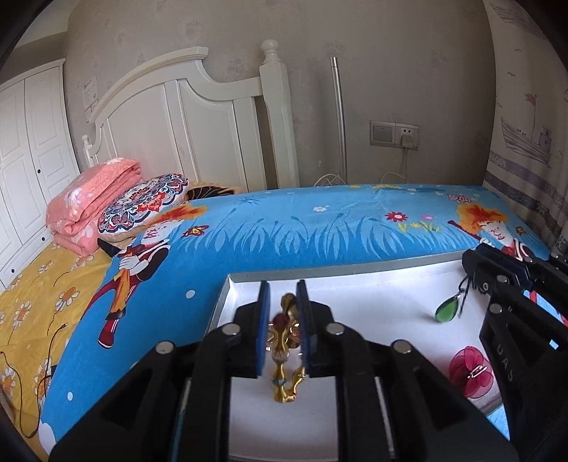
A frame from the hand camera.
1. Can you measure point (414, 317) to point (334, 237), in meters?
0.159
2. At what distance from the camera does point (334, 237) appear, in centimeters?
30.0
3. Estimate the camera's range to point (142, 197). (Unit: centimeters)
59.0
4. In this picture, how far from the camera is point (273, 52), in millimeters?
533
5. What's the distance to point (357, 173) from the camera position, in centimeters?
74.3
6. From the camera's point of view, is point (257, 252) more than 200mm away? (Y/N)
Y
